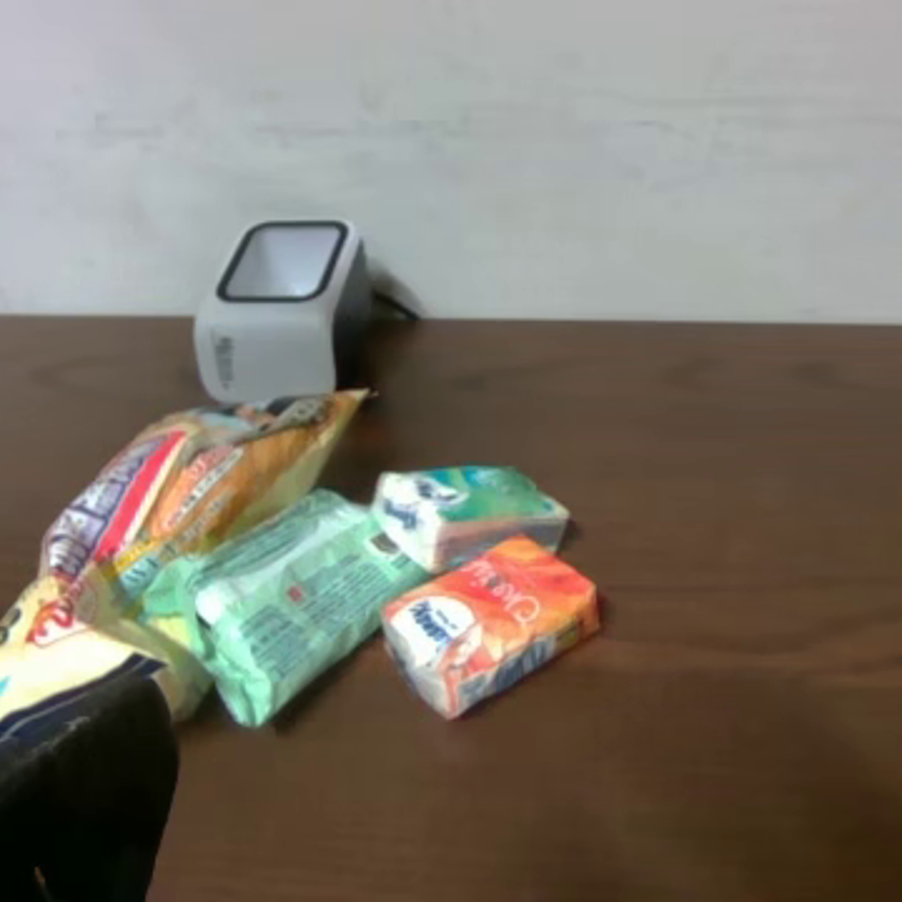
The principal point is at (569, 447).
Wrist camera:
Assuming camera axes x right, y down, z forward, what's the position vector of the teal pack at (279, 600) with respect to the gripper fingertips, in centimetres?

(-10.8, 2.2, 20.9)

